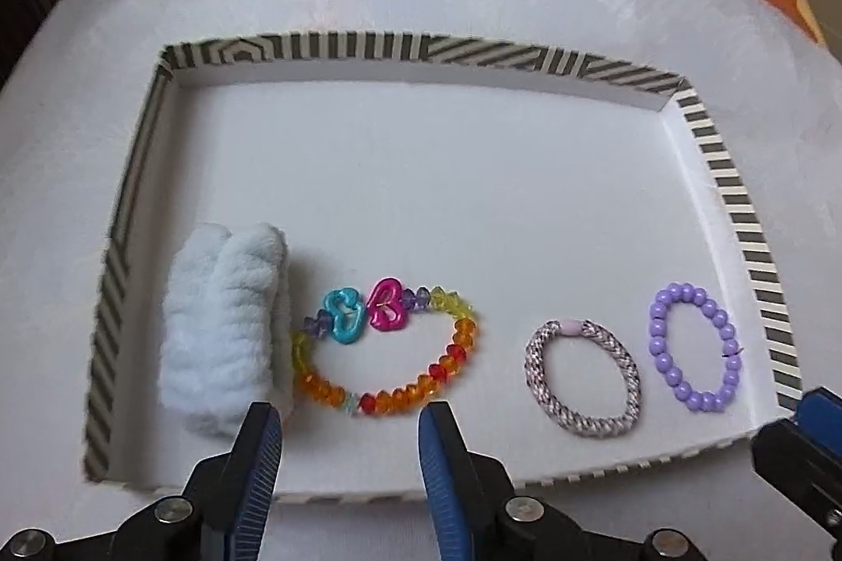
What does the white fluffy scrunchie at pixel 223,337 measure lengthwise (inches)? About 3.1 inches
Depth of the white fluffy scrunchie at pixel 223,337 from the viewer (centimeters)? About 17.2 centimeters
